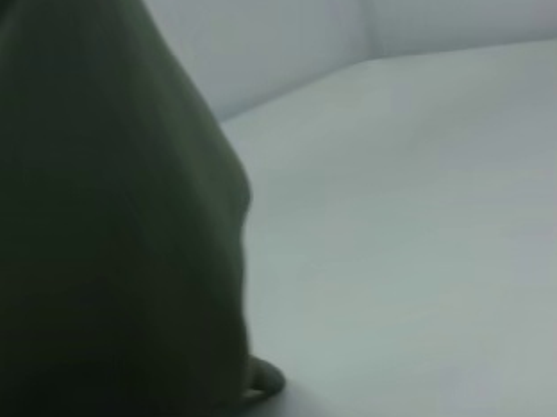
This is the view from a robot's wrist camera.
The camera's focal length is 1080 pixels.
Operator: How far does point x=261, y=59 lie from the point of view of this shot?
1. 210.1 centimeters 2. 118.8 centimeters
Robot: 2
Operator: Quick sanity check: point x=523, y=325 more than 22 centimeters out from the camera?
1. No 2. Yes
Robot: 2
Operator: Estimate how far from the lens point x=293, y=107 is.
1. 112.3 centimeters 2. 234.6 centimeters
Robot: 1
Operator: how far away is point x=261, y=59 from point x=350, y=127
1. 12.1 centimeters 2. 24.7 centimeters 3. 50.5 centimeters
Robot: 2
